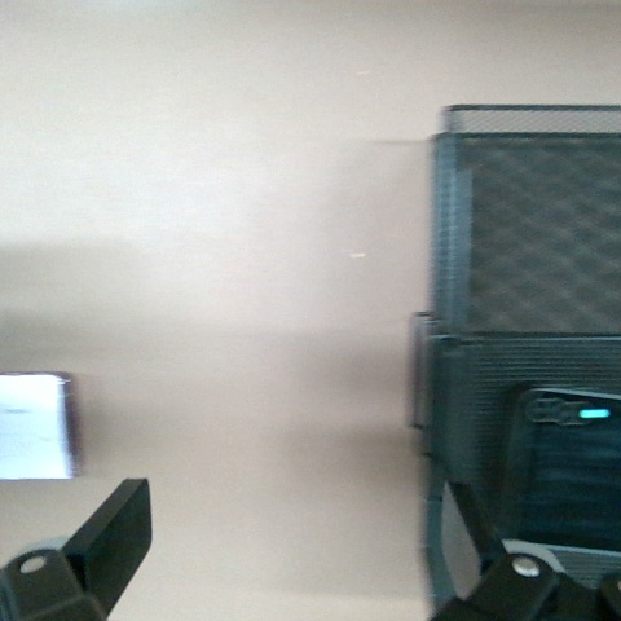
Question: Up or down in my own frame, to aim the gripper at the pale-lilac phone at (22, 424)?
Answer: down

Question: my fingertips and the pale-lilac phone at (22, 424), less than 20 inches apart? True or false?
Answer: true

